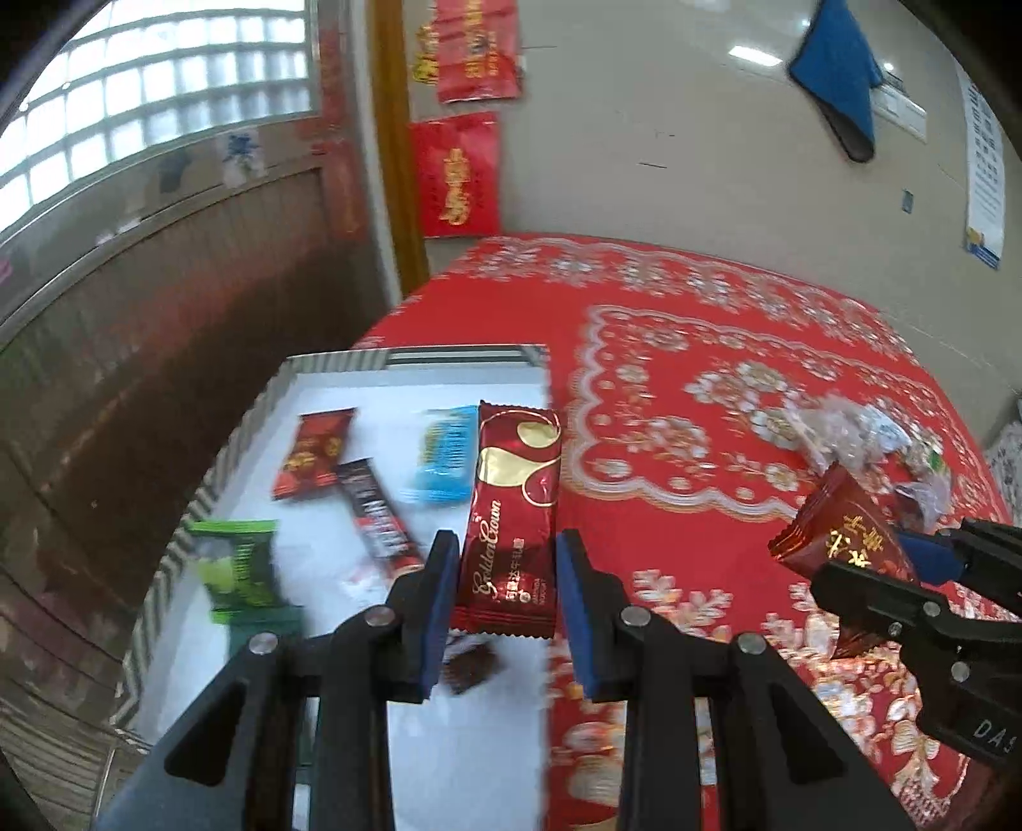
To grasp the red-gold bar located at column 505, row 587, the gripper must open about 3 cm.
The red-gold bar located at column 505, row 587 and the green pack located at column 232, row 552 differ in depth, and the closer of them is the red-gold bar.
